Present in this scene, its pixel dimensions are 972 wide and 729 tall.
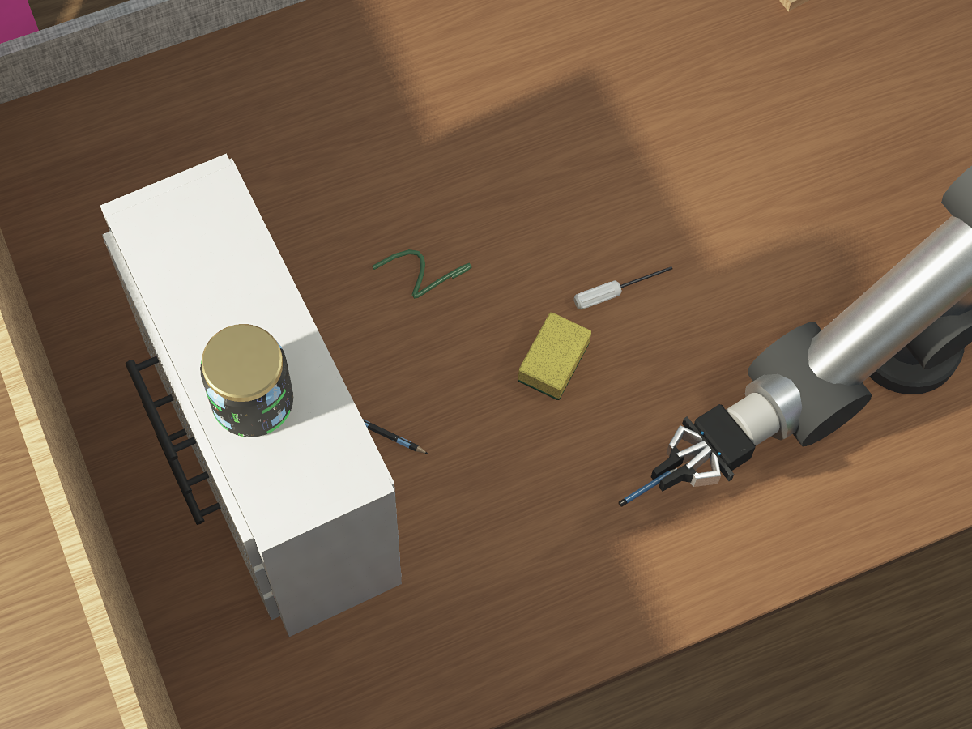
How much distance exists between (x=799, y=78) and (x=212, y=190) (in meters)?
0.937

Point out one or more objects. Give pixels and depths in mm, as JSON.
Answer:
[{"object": "pencil", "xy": [394, 436], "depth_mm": 2285}, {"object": "jar", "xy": [246, 380], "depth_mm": 1795}]

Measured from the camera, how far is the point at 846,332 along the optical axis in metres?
2.151

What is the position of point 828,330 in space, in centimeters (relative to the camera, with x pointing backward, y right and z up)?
(-217.8, 42.3, 4.2)

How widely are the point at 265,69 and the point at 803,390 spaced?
896 mm

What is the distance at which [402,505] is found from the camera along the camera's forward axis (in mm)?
2259

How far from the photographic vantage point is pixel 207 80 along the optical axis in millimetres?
2490

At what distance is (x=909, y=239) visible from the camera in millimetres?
2422

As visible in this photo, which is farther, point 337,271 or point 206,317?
point 337,271

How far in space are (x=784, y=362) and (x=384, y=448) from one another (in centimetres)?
52.4

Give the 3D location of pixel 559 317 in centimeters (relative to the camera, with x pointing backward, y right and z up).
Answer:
(-232.0, 9.6, 6.2)

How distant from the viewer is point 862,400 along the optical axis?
220.1 centimetres

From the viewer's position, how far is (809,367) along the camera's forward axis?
2184mm

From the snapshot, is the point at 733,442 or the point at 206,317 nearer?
the point at 206,317

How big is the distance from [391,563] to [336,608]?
0.114 metres

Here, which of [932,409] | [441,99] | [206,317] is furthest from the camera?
[441,99]

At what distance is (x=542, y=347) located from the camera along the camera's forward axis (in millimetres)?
2303

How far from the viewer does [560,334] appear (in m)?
2.310
